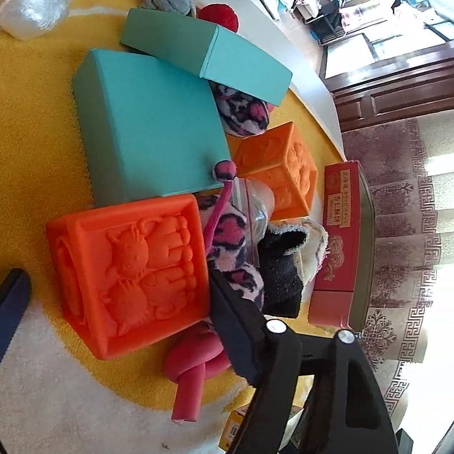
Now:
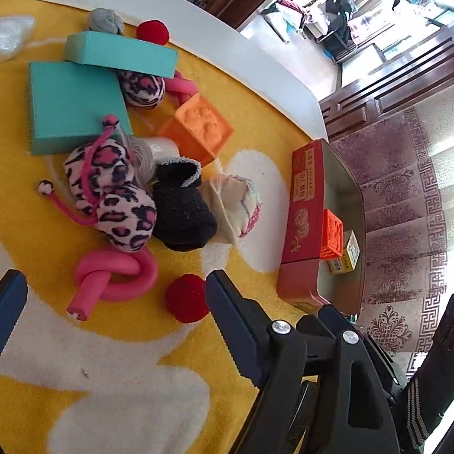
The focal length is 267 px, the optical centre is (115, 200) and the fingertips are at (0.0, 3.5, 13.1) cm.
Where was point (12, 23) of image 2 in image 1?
out of view
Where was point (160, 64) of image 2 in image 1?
[275, 87]
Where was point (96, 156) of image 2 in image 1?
[217, 231]
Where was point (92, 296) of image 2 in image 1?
[194, 400]
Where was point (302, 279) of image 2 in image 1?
[334, 308]
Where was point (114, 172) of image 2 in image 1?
[239, 255]
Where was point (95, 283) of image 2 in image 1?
[195, 383]
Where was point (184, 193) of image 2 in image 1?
[287, 263]
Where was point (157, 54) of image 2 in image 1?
[274, 73]
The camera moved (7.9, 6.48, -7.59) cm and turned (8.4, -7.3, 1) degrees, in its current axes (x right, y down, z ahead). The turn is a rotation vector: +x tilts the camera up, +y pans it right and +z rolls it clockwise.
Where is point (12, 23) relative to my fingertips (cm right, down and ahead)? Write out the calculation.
Same point in image 1: out of view, so can't triangulate
Depth by eye ≈ 20.4 cm
Right of the camera ≈ -10.1 cm
Down from the camera ≈ -17.3 cm
From the fingertips = (right, down, depth) - fingertips = (-10.1, -17.3, 20.4) - (0.0, 3.5, 13.1) = (-10.1, -20.8, 7.3) cm
If I closed now, would that point be between the fingertips? no
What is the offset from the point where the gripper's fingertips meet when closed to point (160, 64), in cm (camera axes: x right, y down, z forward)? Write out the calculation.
Same point in image 1: (275, 87)
Lens distortion: too large to triangulate
Depth by eye ≈ 20.9 cm
Right of the camera ≈ 3.9 cm
Down from the camera ≈ -11.9 cm
From the fingertips = (right, down, depth) - fingertips = (3.9, -11.9, 20.9) - (0.0, 3.5, 13.1) = (3.9, -15.4, 7.8) cm
If I closed now, would that point be between the fingertips? no
